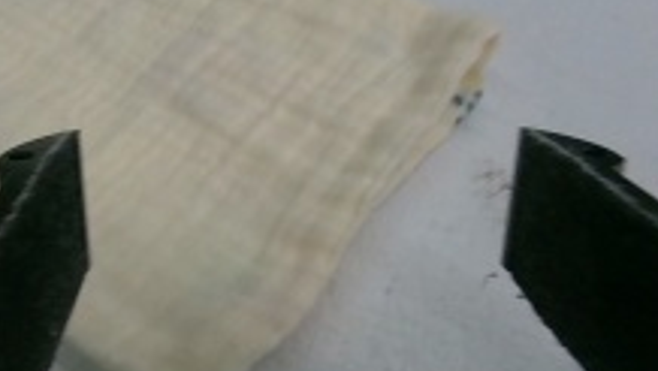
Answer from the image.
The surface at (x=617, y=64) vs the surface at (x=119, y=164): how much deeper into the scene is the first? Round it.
5 cm
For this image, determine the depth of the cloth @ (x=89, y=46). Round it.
20 cm
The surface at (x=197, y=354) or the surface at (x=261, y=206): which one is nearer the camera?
The surface at (x=197, y=354)
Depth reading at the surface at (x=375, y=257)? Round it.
16 cm
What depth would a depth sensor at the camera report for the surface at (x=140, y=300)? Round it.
15 cm
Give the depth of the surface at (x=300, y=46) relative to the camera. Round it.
20 cm
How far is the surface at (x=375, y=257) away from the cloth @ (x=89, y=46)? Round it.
11 cm
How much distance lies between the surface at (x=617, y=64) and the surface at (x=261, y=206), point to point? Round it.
13 cm
